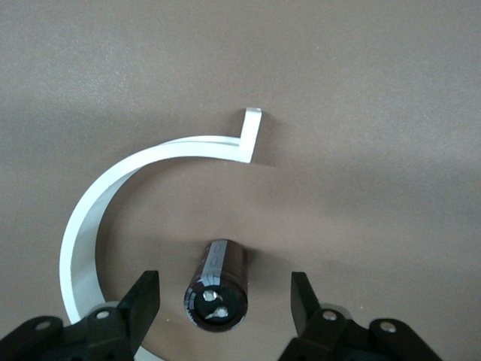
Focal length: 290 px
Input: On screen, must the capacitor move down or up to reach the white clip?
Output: up
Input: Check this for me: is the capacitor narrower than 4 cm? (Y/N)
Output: Y
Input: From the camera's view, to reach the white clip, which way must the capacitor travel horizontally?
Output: left
